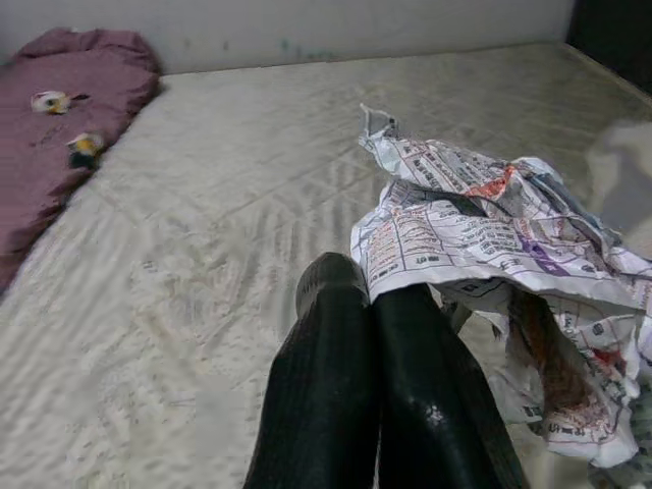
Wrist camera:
1. For this image, determine the depth of the point at (595, 305).
Somewhere near 88 mm.
2. For this image, is the camera closer to the point at (391, 330) or not, when compared with the point at (608, 363)?
yes
3. Measure the point at (391, 330) to the point at (53, 183), straight line.
Straight line: 910 mm.
